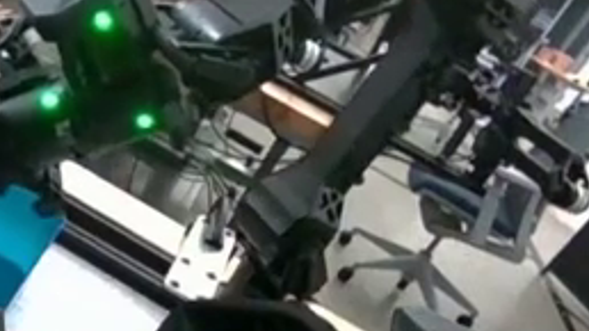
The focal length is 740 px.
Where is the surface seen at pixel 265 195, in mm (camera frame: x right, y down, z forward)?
(-28, 27, 677)

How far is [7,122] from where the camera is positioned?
0.470m

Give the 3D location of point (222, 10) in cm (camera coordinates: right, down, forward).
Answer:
(-5.2, -10.7, 52.1)

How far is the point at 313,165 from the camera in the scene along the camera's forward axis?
0.674 meters

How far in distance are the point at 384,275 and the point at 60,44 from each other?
3389 mm

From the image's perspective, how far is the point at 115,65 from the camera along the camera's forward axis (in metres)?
0.454

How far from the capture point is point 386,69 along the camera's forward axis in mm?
650

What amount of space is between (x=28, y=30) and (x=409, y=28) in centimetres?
30.9

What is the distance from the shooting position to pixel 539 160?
178.0cm

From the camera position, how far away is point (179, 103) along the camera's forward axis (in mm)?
495

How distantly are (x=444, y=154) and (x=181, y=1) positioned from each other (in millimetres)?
1582

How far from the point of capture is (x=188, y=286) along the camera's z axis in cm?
72.4

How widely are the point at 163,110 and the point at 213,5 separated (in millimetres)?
88

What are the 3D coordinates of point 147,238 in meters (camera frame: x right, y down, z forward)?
(-0.159, 0.078, 0.783)

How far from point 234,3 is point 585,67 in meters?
4.393

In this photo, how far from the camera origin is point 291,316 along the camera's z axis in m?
0.624

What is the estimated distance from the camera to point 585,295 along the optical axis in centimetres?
439.5
